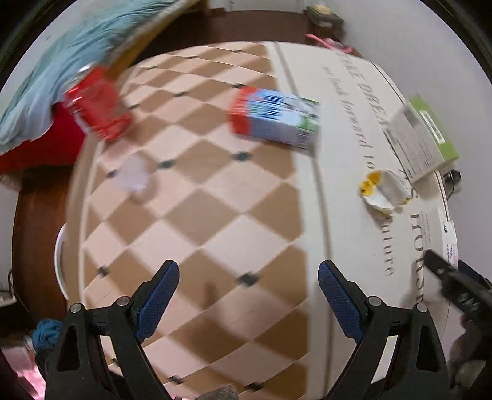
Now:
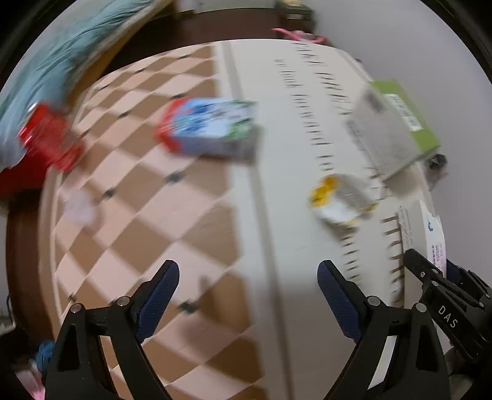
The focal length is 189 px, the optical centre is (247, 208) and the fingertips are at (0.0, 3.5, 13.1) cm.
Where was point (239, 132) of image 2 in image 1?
[309, 125]
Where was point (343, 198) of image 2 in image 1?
[383, 192]
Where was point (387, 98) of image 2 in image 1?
[420, 113]
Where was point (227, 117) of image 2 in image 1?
[297, 111]
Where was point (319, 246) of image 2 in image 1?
[365, 230]
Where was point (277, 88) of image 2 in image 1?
[328, 93]
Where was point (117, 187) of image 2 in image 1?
[176, 159]
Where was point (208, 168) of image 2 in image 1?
[274, 152]
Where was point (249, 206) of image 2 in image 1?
[310, 189]
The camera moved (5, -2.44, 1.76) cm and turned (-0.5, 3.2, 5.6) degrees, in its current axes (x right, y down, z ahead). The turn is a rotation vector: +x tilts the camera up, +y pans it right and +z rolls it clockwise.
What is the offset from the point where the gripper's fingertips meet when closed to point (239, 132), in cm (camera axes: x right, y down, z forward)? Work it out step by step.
Same point in image 1: (309, 125)
Lens distortion: too large to triangulate
Depth ≈ 15.8 cm
Right of the camera ≈ -0.8 cm
Down from the camera ≈ -6.8 cm
Offset = (right, down, depth) − fingertips = (-0.8, -6.8, 15.8) − (0.0, 3.5, 13.1) = (-0.8, -10.3, 2.7) cm
Between the fingers? no
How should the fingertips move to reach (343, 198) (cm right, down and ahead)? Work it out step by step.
Same point in image 1: (383, 192)
Lens distortion: too large to triangulate
Depth ≈ 15.4 cm
Right of the camera ≈ 8.6 cm
Down from the camera ≈ -0.9 cm
Offset = (right, down, depth) − fingertips = (8.6, -0.9, 15.4) − (0.0, 3.5, 13.1) = (8.6, -4.4, 2.3) cm
Between the fingers? no
